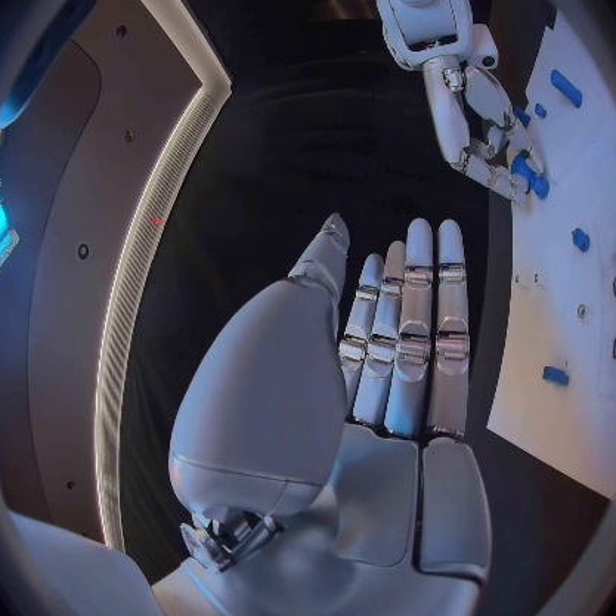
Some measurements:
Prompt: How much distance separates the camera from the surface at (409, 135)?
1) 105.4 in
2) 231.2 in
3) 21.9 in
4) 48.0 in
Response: 3)

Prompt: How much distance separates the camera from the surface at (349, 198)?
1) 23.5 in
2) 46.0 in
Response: 1)

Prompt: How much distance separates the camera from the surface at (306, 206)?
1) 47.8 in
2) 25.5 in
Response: 2)

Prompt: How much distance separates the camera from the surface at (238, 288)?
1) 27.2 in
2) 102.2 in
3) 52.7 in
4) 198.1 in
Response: 1)

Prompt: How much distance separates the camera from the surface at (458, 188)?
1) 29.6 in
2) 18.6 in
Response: 2)

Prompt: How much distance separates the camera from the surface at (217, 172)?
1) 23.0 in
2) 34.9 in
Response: 2)

